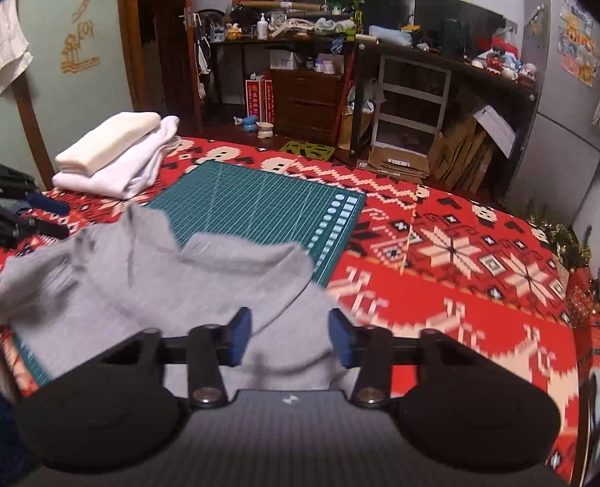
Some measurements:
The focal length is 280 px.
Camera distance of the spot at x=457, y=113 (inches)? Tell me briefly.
Depth: 51.5 inches.
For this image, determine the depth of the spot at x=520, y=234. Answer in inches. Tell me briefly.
The spot at x=520, y=234 sits about 13.3 inches away.
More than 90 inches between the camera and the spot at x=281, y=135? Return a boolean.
False
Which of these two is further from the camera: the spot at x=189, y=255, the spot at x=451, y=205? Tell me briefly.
It would be the spot at x=451, y=205.
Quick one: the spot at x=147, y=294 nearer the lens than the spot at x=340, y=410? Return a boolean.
False
